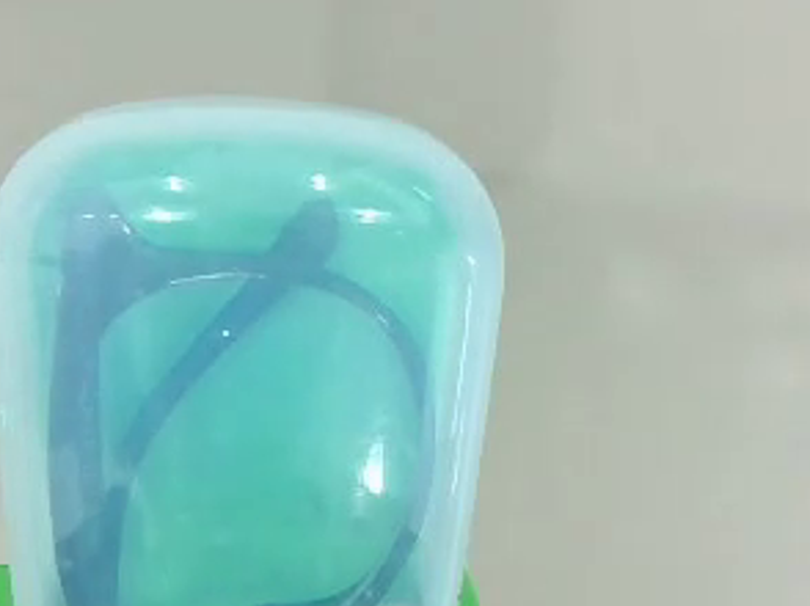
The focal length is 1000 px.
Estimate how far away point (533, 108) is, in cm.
28.2
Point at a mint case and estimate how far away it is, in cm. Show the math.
Position in the image: (235, 513)
Opposite edges: (12, 535), (464, 535)
Size in the image = 464 − 12 = 452 px
True size ≈ 5.6 cm
Distance from the camera = focal length × true size ÷ size in the image = 1000 × 5.6 ÷ 452 = 12.4 cm
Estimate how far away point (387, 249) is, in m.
0.11
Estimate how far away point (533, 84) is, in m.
0.28
